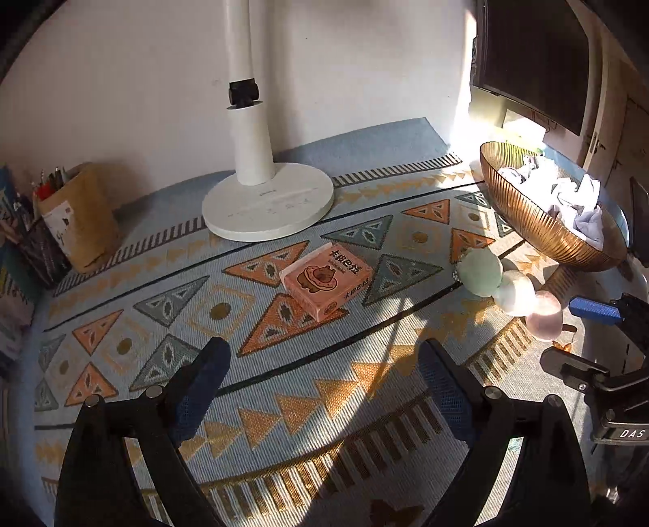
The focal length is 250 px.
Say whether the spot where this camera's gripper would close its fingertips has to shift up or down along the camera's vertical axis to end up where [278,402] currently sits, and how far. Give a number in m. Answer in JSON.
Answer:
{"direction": "down", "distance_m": 0.048}

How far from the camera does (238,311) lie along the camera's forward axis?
186 millimetres

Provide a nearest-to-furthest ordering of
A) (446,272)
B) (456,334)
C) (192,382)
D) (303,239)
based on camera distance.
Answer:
1. (192,382)
2. (456,334)
3. (446,272)
4. (303,239)

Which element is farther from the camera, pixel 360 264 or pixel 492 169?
pixel 492 169

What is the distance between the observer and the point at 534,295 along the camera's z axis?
0.154 meters

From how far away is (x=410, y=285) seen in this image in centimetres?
19.8

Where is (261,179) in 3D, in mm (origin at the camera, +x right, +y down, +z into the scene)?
(-73, -111, 284)

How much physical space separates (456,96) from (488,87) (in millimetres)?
119

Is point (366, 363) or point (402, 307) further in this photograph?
point (402, 307)

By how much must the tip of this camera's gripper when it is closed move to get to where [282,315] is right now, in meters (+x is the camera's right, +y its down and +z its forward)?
(-0.029, -0.001, 0.052)

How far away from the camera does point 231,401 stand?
0.138 meters

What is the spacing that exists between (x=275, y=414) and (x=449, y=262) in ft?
0.640

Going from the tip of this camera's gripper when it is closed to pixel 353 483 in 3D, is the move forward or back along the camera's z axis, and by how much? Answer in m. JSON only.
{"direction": "back", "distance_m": 0.028}

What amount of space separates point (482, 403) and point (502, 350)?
126mm

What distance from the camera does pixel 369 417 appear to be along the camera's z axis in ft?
0.430

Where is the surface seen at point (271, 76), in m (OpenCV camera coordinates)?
(-0.068, -0.262, 0.257)

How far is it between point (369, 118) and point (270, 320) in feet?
1.193

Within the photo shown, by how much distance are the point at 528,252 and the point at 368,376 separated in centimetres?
24.7

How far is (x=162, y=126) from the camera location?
24.1cm

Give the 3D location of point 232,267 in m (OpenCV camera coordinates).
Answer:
(-0.081, -0.003, 0.217)

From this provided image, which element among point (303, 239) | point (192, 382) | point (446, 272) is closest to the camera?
point (192, 382)

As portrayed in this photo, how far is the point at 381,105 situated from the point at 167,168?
0.354 m

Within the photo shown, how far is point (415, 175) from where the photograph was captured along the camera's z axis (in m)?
0.333

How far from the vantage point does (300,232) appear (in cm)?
24.7

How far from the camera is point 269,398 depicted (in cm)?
14.1

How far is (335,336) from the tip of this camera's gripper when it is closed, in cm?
4.3

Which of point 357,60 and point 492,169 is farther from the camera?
point 357,60
